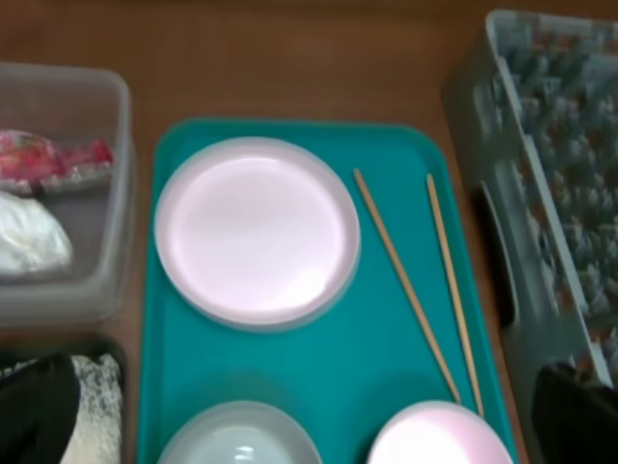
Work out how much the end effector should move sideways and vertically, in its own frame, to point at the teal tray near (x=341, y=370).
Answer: right: 2.8 centimetres / down: 23.4 centimetres
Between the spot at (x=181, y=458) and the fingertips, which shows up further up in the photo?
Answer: the fingertips
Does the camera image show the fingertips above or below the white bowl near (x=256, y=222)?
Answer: below
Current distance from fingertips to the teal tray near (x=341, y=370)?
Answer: ~33.7 centimetres
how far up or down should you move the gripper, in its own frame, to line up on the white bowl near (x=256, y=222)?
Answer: down: 13.7 centimetres
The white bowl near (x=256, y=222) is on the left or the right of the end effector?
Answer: left
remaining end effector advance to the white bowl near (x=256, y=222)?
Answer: ~33.1 centimetres
